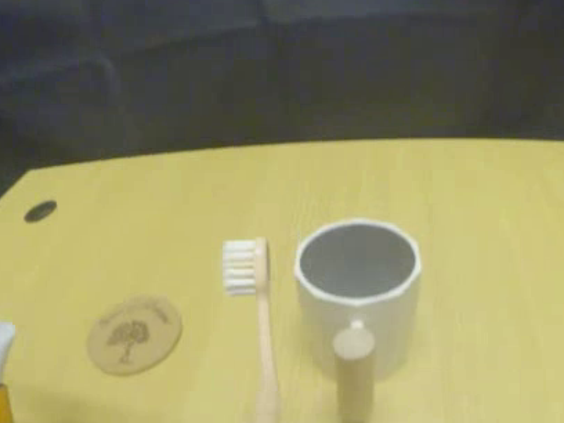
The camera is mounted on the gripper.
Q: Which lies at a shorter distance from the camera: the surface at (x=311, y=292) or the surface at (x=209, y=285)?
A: The closer one is the surface at (x=311, y=292).
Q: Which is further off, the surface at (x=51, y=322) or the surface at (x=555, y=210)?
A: The surface at (x=555, y=210) lies farther out.
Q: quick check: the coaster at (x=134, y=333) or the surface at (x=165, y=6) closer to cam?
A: the coaster at (x=134, y=333)
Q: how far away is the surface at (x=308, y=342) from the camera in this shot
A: Around 32.0 cm.
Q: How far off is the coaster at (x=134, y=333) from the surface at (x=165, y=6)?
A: The distance is about 54.6 cm.
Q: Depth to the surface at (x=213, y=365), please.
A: It's roughly 30.6 cm from the lens.
